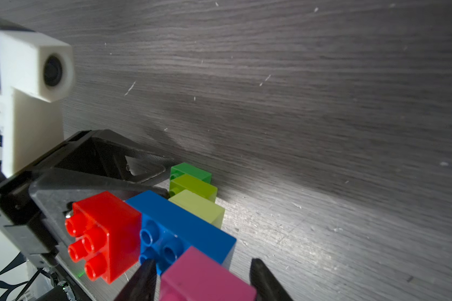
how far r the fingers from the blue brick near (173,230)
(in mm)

28

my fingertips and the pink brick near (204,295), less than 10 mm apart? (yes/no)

No

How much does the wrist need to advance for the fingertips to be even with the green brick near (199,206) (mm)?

28

